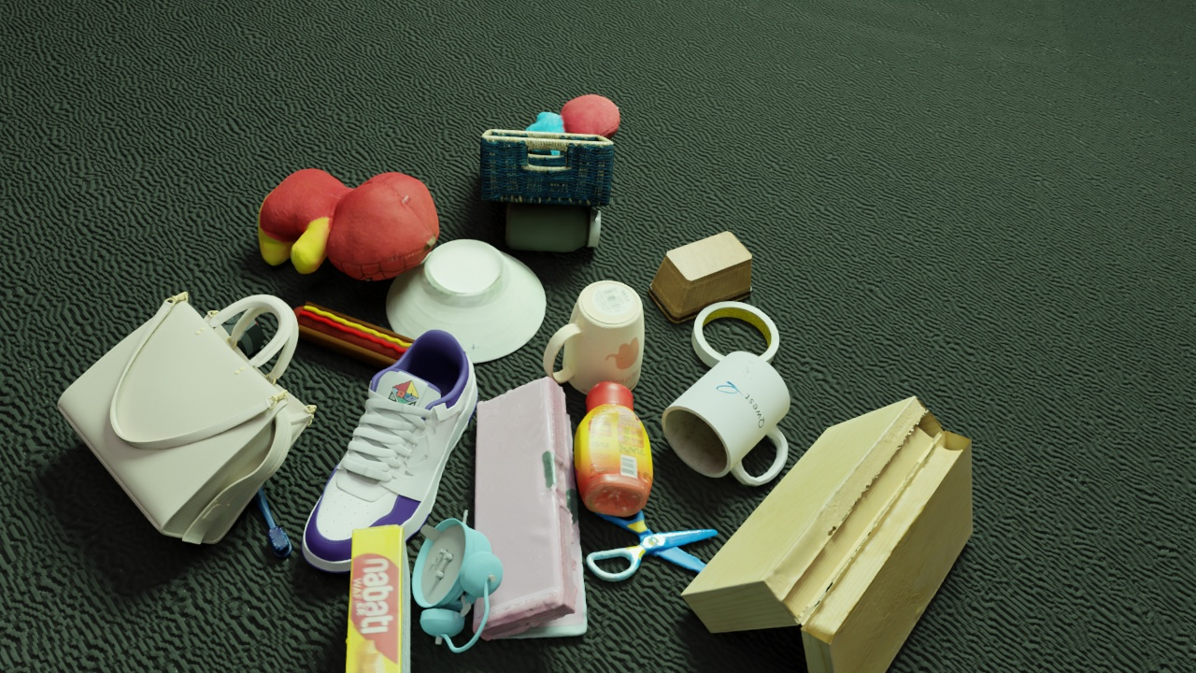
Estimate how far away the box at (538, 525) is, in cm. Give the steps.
Endpoints: (518, 386), (538, 638)
Physical size ≈ 22.9 cm
Apparent size = √((538 - 518)² + (638 - 386)²) = 253 px
Focal length ≈ 860 px
Depth = focal length · physical size / apparent size = 860 · 22.9 / 253 = 77.8 cm
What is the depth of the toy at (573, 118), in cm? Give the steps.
Endpoints: (538, 114), (619, 121)
Physical size ≈ 10.8 cm
Apparent size = √((619 - 538)² + (121 - 114)²) = 81 px
Depth = focal length · physical size / apparent size = 860 · 10.8 / 81 = 114.7 cm
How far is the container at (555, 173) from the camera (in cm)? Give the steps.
Endpoints: (479, 164), (612, 172)
Physical size ≈ 15.5 cm
Apparent size = √((612 - 479)² + (172 - 164)²) = 133 px
Depth = focal length · physical size / apparent size = 860 · 15.5 / 133 = 100.2 cm
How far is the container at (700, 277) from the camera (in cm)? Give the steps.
Endpoints: (650, 296), (751, 254)
Physical size ≈ 12.4 cm
Apparent size = √((751 - 650)² + (296 - 254)²) = 109 px
Depth = focal length · physical size / apparent size = 860 · 12.4 / 109 = 97.8 cm
